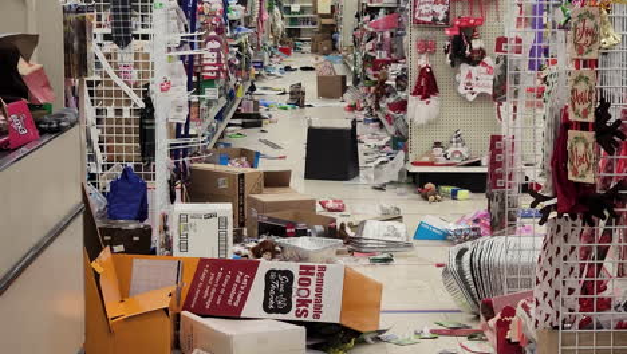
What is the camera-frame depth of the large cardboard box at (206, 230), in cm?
539.8
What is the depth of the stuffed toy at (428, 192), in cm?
889.8
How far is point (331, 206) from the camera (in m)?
8.50
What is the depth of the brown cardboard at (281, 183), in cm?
778.1
